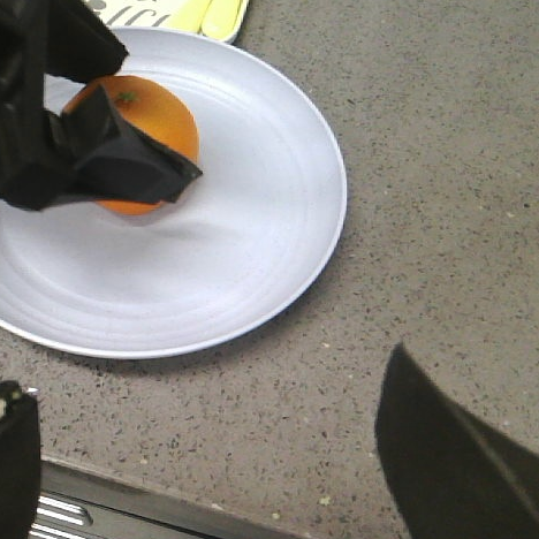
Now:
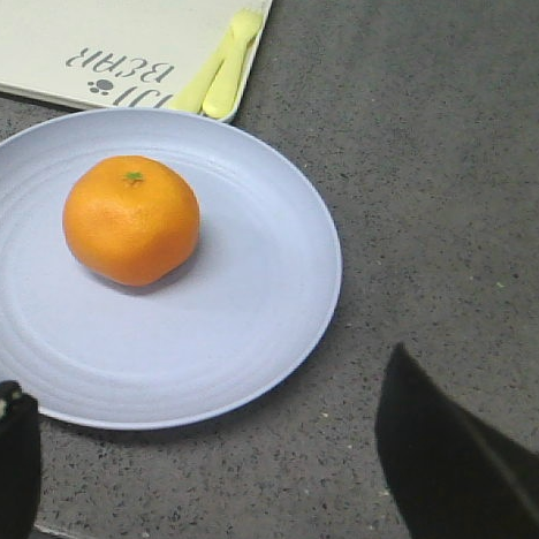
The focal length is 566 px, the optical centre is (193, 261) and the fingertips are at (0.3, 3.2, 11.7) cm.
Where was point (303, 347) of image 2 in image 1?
[304, 279]
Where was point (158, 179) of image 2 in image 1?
[154, 99]
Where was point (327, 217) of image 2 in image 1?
[333, 145]
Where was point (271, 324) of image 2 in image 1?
[272, 255]
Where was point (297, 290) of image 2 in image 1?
[300, 221]
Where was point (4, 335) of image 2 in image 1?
out of view
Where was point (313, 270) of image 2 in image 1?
[317, 199]
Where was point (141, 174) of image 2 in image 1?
[135, 94]
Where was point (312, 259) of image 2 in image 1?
[316, 190]
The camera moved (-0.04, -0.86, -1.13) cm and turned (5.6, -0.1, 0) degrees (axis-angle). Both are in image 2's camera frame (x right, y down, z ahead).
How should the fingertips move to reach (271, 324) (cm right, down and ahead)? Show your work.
In image 1: (272, 255)
Lens distortion: small
Without the rotation = (272, 255) rotated by (-5.6, 0.1, 0) degrees = (273, 310)
Disparity in y = 310 - 324 = -14 px
Pixels from centre = 310 - 261 = 49 px
Depth = (focal length · move down - pixels from centre · move ahead) / disparity = (566 · (-0.86) - 49 · (-1.13)) / (-14) = (-486.76 - (-55.37)) / (-14) = -431.39 / (-14) = 30.8 cm
Right of the camera = (x - centre x) · depth / focal length = (271 - 193) · 30.8 / 566 = 4.2 cm
Down from the camera = (y - centre y) · depth / focal length = (324 - 261) · 30.8 / 566 = 3.4 cm
Offset = (right, down, depth) - fingertips = (4.2, 3.4, 30.8) - (0.3, 3.2, 11.7) = (3.9, 0.2, 19.1) cm
Would closing now pinch that exact spot? no
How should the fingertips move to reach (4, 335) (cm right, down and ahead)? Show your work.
In image 1: out of view, so can't triangulate
Estimated depth ≈ 29.7 cm
Right of the camera = (x - centre x) · depth / focal length = (4 - 193) · 29.7 / 566 = -9.9 cm
Down from the camera = (y - centre y) · depth / focal length = (335 - 261) · 29.7 / 566 = 3.9 cm
Offset = (right, down, depth) - fingertips = (-9.9, 3.9, 29.7) - (0.3, 3.2, 11.7) = (-10.2, 0.7, 18.0) cm
Would closing now pinch that exact spot? no
